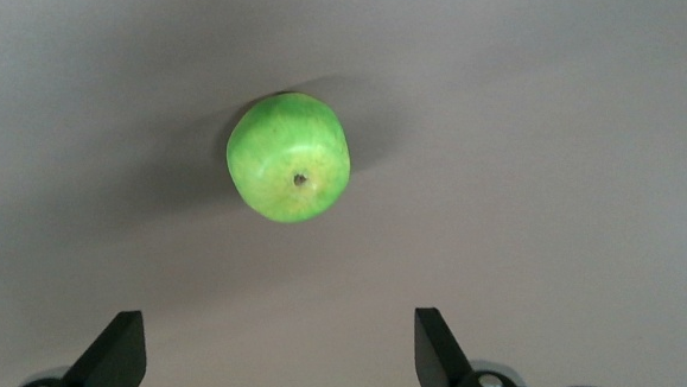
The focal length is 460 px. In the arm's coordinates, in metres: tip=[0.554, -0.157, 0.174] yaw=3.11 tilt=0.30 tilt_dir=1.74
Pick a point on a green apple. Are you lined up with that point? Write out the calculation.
Green apple: pixel (290, 158)
Going straight down, the gripper lands at: (276, 173)
Gap right in the picture ≈ 0.009 m
Gap up in the picture ≈ 0.009 m
Picture right, in the arm's axes = (cos(yaw), sin(yaw)) = (cos(3.11), sin(3.11)) = (-1.000, 0.032)
Picture up, in the arm's axes = (-sin(yaw), cos(yaw)) = (-0.032, -1.000)
Move = gap right · picture right + gap up · picture up = 0.009 · (-1.000, 0.032) + 0.009 · (-0.032, -1.000) = (-0.009, -0.009) m
Target = tip + move = (0.554, -0.157) + (-0.009, -0.009) = (0.545, -0.166) m
Distance to move = √((-0.009)² + (-0.009)²) = 0.013 m
Lined up (within 0.02 m)? 0.013 < 0.02, so yes
